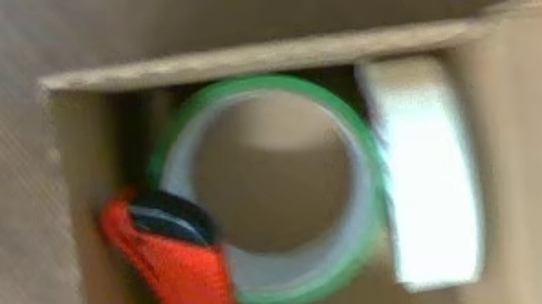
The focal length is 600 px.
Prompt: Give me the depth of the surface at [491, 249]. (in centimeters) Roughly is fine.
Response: around 19 cm

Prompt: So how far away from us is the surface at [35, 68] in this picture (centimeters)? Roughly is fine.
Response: around 28 cm

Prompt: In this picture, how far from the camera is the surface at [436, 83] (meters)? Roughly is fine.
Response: around 0.18 m

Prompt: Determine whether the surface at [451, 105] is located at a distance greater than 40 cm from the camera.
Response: no

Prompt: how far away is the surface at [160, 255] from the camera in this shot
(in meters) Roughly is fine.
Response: around 0.21 m

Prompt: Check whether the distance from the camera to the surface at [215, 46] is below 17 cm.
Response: no

